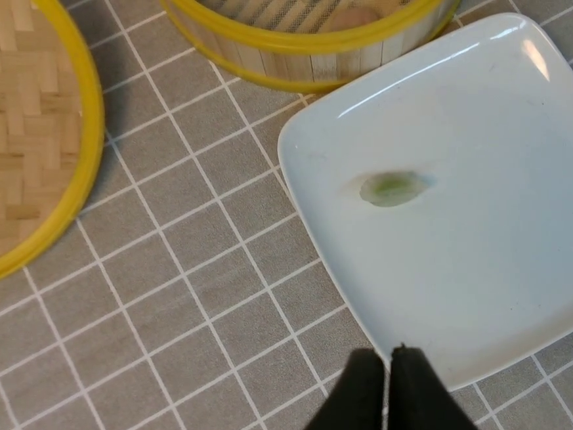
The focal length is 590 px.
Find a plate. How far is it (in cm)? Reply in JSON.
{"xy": [476, 270], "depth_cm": 43.8}
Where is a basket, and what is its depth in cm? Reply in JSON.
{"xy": [281, 46], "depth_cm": 40.0}
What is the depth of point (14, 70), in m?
0.42
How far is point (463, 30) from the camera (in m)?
0.46
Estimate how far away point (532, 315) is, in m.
0.43
